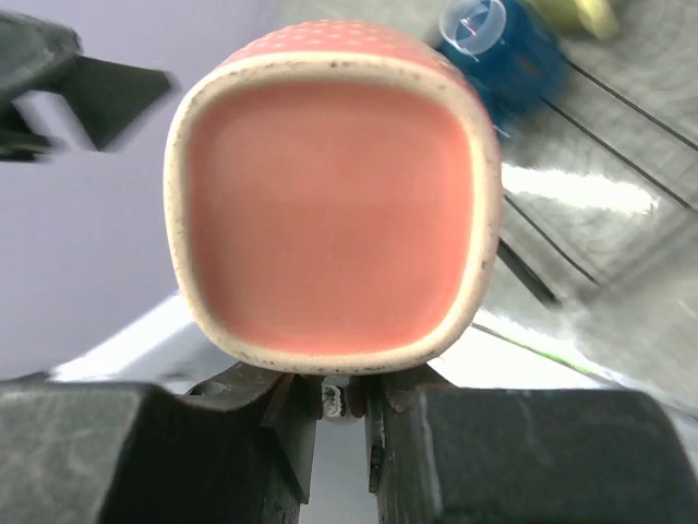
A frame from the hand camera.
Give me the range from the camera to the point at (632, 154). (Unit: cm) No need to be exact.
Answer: Around 38 cm.
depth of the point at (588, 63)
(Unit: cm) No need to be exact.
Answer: Around 40 cm.
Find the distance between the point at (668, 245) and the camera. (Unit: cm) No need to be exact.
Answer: Around 36 cm.
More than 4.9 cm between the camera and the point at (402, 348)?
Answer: Yes.
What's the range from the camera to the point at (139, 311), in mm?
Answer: Around 737 mm.
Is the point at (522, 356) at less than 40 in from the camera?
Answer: Yes.
